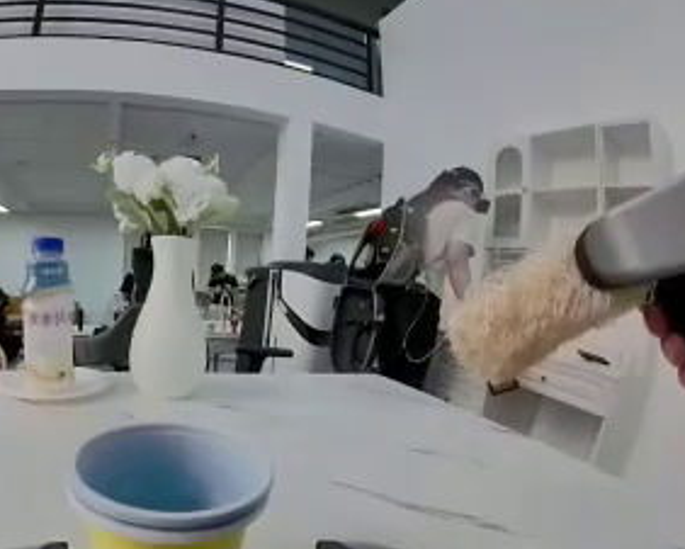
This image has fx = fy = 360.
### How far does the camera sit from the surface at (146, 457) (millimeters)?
108 millimeters

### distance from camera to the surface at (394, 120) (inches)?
137.9 inches

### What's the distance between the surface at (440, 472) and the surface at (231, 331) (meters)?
2.761 meters

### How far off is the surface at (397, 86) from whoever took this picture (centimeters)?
349.9 centimeters

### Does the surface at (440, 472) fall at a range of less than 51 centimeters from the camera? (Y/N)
Y

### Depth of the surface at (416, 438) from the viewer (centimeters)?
40.5 centimeters

